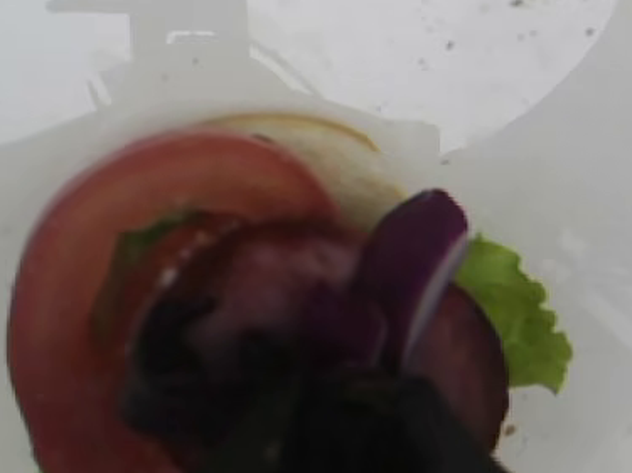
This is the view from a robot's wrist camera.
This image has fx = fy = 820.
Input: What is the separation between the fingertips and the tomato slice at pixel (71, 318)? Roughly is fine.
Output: 51 millimeters.
